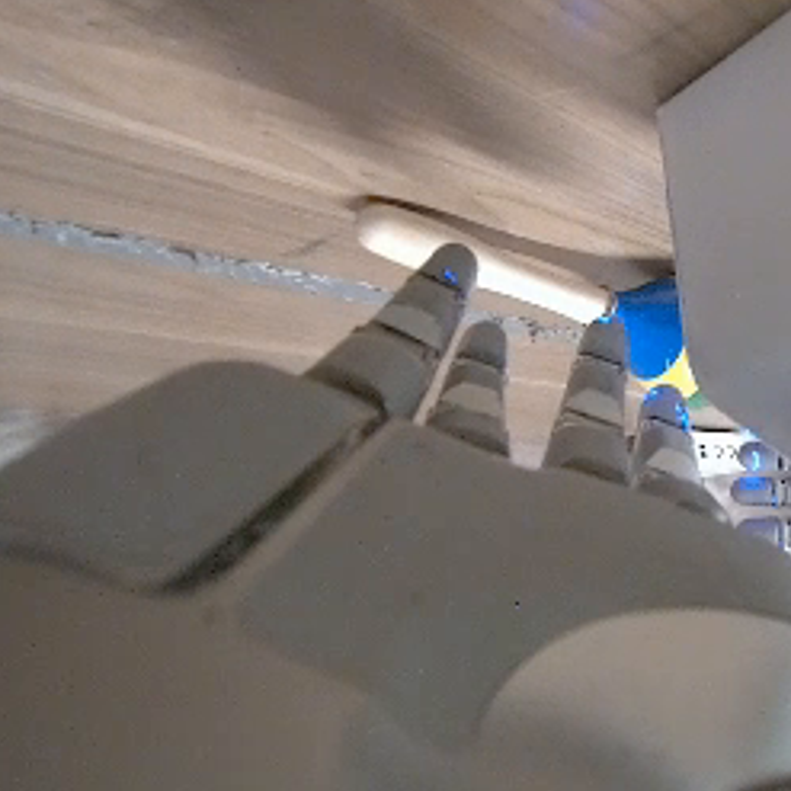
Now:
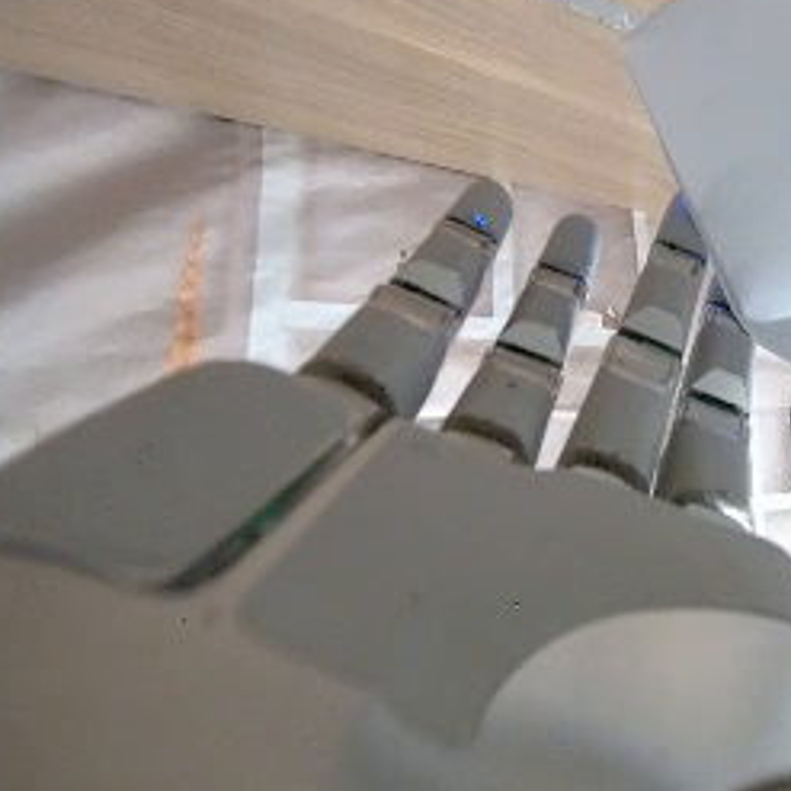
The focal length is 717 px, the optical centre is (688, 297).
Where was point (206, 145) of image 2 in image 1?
out of view
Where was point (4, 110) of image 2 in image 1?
out of view
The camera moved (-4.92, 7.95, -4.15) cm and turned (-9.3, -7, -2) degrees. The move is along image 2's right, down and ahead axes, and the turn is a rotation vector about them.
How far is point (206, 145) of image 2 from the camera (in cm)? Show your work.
Same point in image 1: out of view, so can't triangulate
Estimated depth ≈ 44.8 cm
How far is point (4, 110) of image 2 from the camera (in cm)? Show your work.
Same point in image 1: out of view, so can't triangulate
Estimated depth ≈ 38.5 cm
